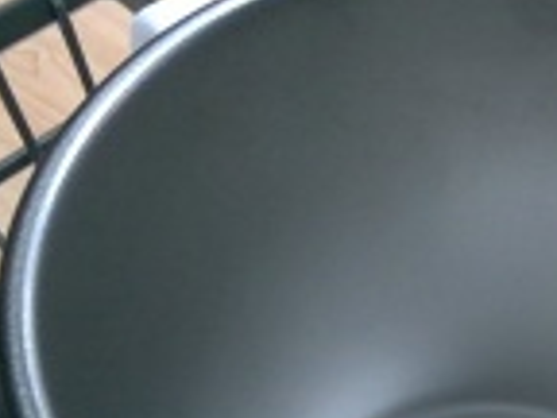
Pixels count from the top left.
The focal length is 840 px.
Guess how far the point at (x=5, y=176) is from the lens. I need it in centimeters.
24 centimeters
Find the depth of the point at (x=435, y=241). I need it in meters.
0.12 meters
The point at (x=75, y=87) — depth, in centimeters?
35 centimeters
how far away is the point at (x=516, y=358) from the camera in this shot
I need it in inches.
5 inches
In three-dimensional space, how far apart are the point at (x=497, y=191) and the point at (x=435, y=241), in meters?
0.01 meters
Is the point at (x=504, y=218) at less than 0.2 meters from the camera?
yes
